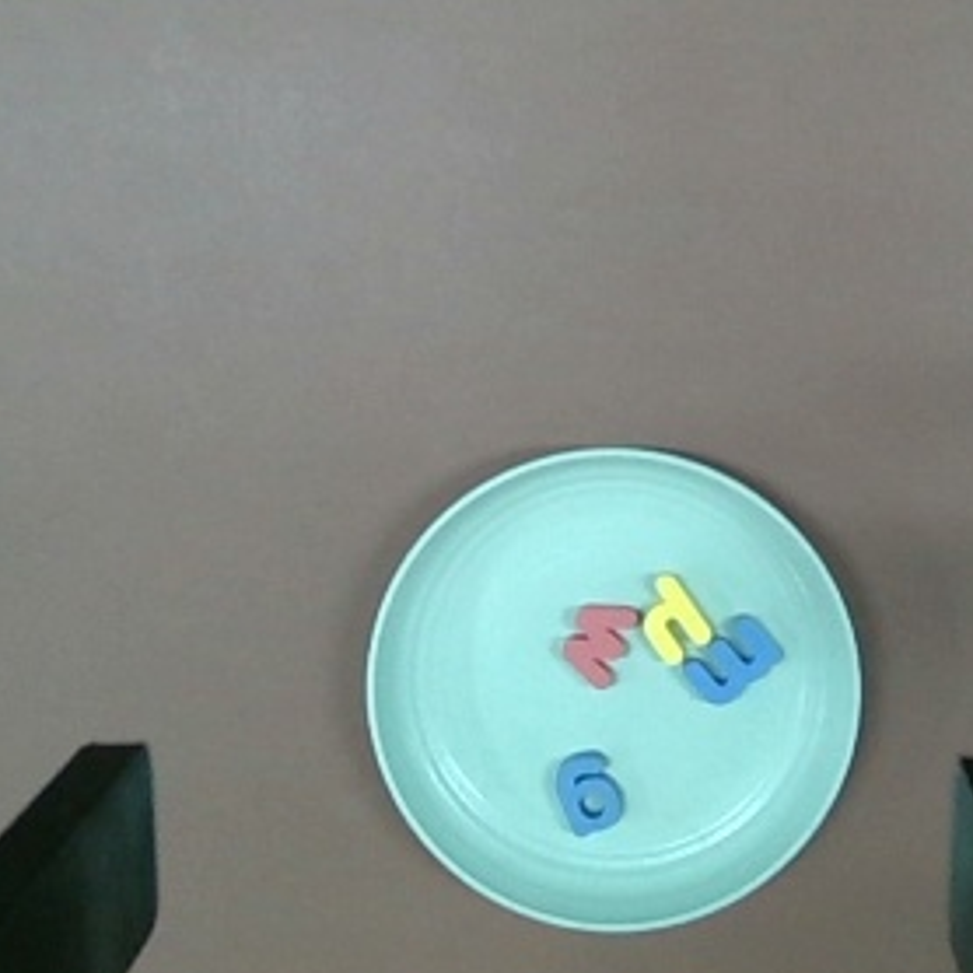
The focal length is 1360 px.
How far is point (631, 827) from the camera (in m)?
0.57
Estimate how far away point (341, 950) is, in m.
0.58
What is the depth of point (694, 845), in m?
0.57
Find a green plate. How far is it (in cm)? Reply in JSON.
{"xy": [456, 719], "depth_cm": 56.8}
